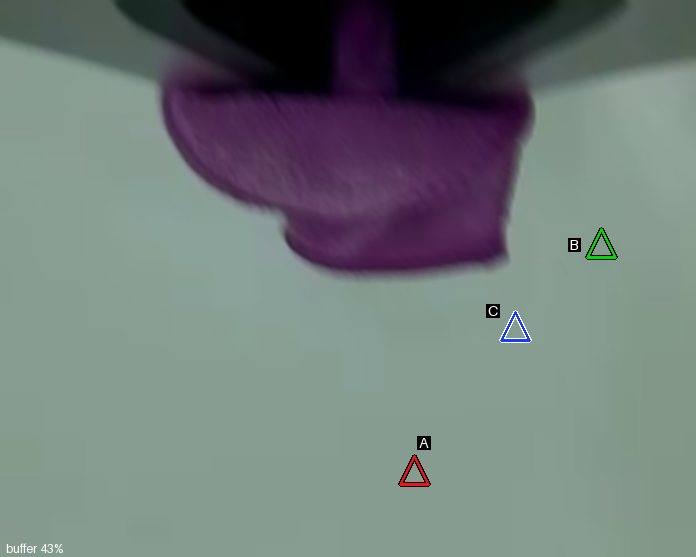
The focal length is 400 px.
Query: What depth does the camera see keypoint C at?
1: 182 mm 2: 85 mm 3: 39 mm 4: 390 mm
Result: 1
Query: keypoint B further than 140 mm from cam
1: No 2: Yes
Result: 2
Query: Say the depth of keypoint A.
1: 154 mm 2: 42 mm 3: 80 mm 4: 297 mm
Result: 1
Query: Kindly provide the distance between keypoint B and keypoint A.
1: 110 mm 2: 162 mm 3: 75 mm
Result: 2
